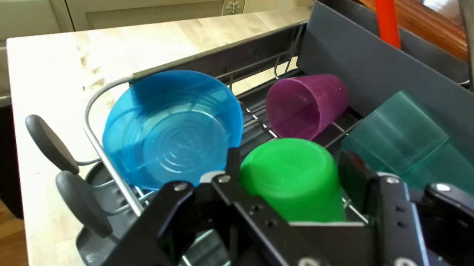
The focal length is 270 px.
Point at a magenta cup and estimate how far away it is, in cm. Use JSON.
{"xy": [303, 119], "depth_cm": 35.3}
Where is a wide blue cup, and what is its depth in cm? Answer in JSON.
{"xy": [173, 129], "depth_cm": 28.9}
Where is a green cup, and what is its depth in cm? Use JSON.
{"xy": [289, 168], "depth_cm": 15.2}
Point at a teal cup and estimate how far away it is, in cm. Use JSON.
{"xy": [402, 143], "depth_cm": 25.9}
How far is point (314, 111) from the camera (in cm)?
36.4
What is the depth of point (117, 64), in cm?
43.3
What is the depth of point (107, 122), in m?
0.24
